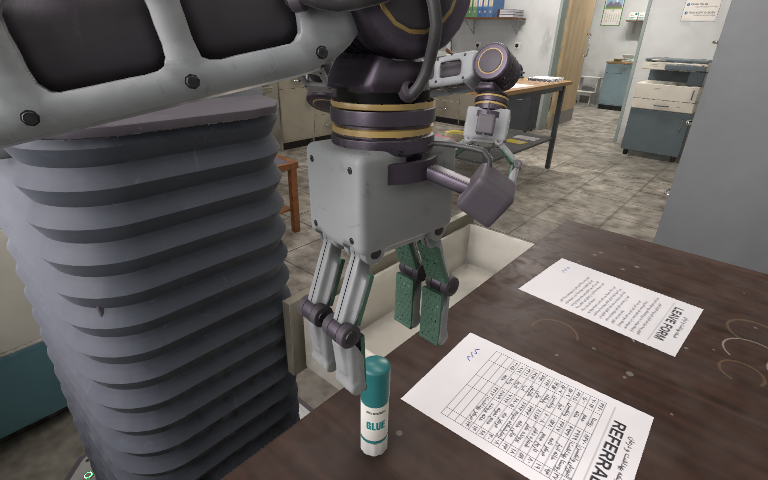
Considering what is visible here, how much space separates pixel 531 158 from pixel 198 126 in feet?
14.656

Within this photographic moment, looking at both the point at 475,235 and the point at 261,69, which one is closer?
the point at 261,69

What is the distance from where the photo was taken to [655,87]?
4.395 metres

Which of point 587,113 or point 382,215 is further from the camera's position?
point 587,113

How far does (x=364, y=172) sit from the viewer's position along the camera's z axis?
0.234 metres

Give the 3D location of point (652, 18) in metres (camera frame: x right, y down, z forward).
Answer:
(2.929, -2.416, 4.743)

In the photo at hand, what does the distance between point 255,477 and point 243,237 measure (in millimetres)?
317

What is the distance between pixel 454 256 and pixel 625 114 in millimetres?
5215

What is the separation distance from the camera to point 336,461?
0.386 metres

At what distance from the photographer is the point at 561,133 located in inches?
227.15

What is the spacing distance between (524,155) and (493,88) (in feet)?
13.444

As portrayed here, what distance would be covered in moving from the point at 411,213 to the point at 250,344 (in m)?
0.482

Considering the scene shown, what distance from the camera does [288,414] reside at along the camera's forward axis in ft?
2.610

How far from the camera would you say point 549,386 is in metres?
0.476

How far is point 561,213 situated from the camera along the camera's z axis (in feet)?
10.306

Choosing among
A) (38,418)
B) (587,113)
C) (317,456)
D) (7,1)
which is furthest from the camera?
(587,113)

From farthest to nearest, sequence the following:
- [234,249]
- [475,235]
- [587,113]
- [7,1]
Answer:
[587,113], [475,235], [234,249], [7,1]

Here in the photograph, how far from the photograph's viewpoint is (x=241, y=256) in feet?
1.944

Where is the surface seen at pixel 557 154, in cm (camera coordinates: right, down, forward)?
(188.5, -92.9, 472.6)

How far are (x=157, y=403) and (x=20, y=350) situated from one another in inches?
39.85

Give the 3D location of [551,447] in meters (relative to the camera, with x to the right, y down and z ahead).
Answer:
(0.156, 0.193, 0.405)

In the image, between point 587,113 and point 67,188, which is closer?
point 67,188

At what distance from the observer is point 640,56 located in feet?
16.144
